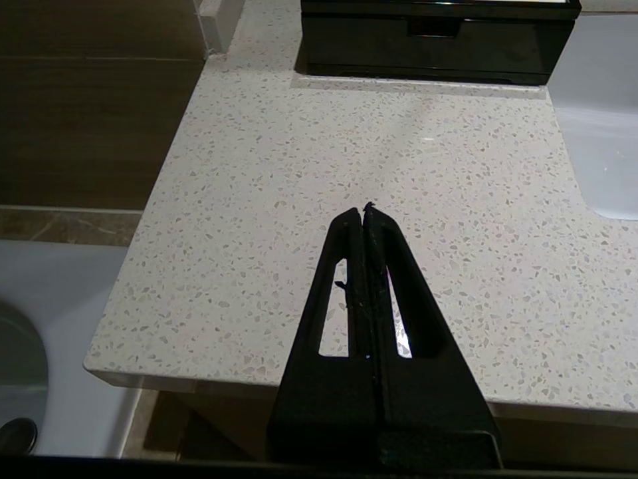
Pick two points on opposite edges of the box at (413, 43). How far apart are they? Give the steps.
Physical size ≈ 21.5 cm
Endpoints: (301, 43), (565, 43)
Apparent size = 565 − 301 = 264 px
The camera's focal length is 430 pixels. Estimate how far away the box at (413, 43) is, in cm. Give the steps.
Depth = focal length × physical size / apparent size = 430 × 21.5 / 264 = 35.0 cm
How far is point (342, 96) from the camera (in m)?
0.38
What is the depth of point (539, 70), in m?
0.36
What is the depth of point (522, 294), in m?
0.27
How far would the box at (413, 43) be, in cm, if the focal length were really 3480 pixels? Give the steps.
Depth = focal length × physical size / apparent size = 3480 × 21.5 / 264 = 283.4 cm
